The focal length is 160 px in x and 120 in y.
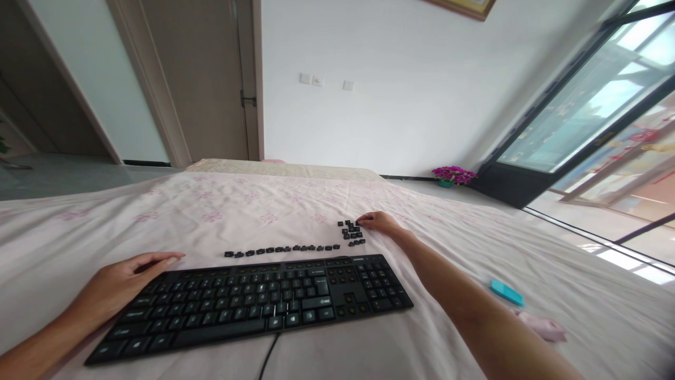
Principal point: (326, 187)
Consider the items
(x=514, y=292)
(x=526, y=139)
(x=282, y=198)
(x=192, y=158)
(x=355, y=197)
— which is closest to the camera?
(x=514, y=292)

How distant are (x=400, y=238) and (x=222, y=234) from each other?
1.395 feet

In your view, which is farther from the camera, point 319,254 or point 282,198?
point 282,198

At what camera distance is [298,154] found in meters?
1.763

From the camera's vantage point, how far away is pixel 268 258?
352mm

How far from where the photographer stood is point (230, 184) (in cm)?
64.8

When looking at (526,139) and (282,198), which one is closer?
(282,198)

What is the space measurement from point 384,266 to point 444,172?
8.382 feet

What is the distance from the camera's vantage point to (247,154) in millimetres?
2018

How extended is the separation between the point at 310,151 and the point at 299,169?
0.911 meters

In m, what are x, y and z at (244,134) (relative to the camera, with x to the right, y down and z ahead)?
(-0.918, -0.788, 1.835)

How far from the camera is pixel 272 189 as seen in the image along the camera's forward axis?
2.144 ft

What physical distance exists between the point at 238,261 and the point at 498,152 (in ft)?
10.453

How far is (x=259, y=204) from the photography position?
546 mm

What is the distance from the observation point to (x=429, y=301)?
31.3 centimetres

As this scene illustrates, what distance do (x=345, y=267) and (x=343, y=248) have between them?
68 mm

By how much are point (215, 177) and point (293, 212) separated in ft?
1.391

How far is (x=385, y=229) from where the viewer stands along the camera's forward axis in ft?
1.349

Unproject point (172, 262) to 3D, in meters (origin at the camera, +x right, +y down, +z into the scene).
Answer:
(-0.278, 0.180, 0.297)

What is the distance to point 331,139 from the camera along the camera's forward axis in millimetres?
1700

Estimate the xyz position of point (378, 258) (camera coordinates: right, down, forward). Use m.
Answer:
(0.118, 0.211, 0.371)

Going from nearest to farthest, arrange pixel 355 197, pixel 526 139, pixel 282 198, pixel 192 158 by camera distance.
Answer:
pixel 282 198 < pixel 355 197 < pixel 192 158 < pixel 526 139

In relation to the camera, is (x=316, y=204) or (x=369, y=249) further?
(x=316, y=204)
